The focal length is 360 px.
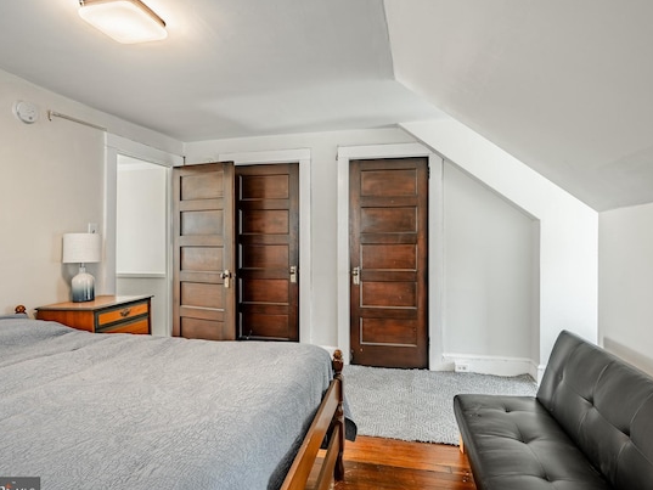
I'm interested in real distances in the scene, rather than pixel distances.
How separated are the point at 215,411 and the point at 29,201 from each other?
8.15ft

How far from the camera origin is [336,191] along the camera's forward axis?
378 centimetres

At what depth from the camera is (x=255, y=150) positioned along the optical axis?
4.04 m

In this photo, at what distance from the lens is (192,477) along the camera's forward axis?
2.70ft

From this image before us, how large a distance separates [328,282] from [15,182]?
2.63 m

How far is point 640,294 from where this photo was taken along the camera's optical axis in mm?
1580

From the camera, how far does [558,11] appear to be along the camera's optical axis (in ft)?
3.08

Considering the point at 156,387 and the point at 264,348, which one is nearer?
the point at 156,387

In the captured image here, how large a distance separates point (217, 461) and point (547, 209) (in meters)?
3.12

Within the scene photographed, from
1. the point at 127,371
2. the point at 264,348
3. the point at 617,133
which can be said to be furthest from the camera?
the point at 264,348

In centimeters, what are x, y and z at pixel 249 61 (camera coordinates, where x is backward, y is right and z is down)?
(-231, -48, -117)

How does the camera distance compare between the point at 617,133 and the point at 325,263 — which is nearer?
the point at 617,133

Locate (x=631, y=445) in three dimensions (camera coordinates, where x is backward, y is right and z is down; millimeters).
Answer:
(-1183, 1065, 699)

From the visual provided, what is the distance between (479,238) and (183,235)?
3.13 m

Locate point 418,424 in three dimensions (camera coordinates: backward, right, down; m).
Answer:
(-2.44, 0.65, 1.25)

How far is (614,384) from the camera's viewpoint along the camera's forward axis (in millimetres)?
1391

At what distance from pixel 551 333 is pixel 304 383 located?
2.52m

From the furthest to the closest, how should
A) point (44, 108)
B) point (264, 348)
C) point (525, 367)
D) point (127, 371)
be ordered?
1. point (525, 367)
2. point (44, 108)
3. point (264, 348)
4. point (127, 371)

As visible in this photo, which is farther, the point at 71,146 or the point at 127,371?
the point at 71,146

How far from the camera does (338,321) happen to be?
3.71m

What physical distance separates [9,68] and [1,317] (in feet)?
5.37

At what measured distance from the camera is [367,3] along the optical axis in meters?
1.70

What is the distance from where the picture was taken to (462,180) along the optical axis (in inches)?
135
